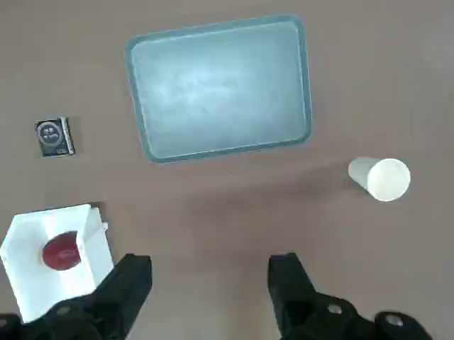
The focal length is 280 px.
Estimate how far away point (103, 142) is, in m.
0.57
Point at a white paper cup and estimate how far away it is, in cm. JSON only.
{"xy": [381, 178], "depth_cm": 49.3}
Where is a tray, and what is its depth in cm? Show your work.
Position in the image: (220, 89)
Endpoints: (133, 101), (308, 76)
Size in pixels = sqrt((308 - 133)^2 + (101 - 76)^2) = 177 px
Physical size: about 35.8 cm
Distance = focal length * physical size / size in pixels = 280 * 35.8 / 177 = 56.6 cm
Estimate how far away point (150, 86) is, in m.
0.55
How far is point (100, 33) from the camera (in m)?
0.53
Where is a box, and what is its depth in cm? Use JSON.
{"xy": [42, 290], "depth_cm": 57.8}
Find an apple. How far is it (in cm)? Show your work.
Position in the image: (61, 253)
Endpoints: (58, 235), (62, 270)
Size in pixels = sqrt((62 - 58)^2 + (270 - 235)^2) = 35 px
Physical size: about 7.2 cm
Distance = focal length * physical size / size in pixels = 280 * 7.2 / 35 = 57.6 cm
